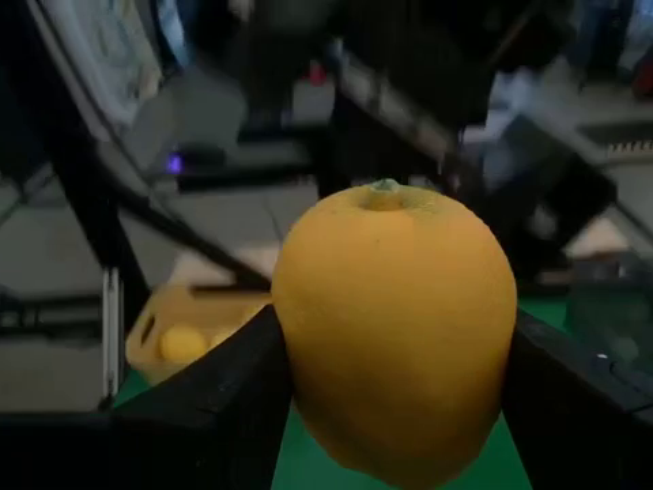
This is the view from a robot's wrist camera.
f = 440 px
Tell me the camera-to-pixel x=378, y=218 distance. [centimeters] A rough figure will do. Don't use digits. nine centimetres
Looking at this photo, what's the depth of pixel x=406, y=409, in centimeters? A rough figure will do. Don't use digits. eight centimetres
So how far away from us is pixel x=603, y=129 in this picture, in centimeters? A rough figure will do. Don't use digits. three hundred one centimetres
